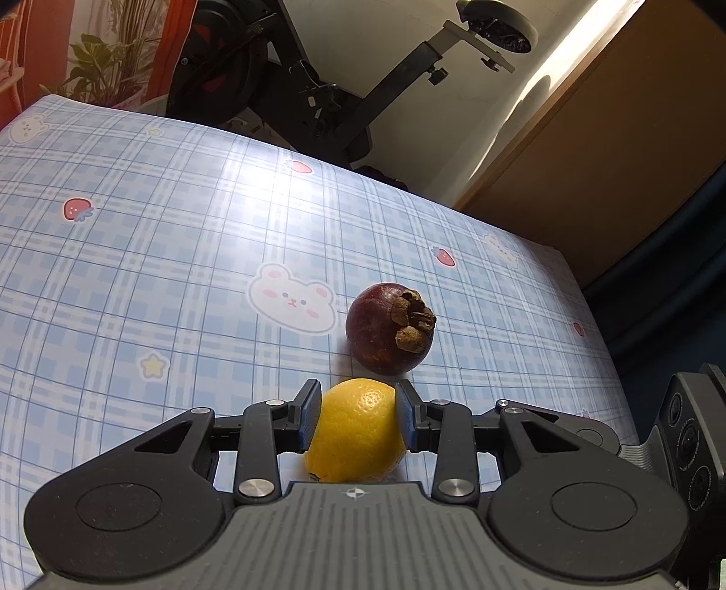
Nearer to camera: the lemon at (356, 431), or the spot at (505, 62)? The lemon at (356, 431), by the look of it.
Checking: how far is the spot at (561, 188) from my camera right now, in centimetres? Depth: 49.6 centimetres.
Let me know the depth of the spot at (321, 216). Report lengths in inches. It's 12.0 inches away.
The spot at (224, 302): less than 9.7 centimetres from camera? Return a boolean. False
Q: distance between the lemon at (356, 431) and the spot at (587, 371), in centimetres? They're about 41.3 centimetres apart.
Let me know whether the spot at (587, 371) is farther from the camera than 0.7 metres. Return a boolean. False
